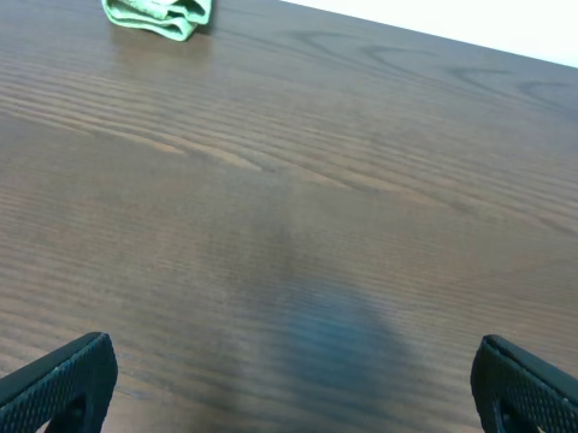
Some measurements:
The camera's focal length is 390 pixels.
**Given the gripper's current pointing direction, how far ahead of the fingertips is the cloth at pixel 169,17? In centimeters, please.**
38.9 centimeters

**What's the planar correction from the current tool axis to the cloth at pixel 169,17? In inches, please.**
5.1 inches to the left, then 3.2 inches up

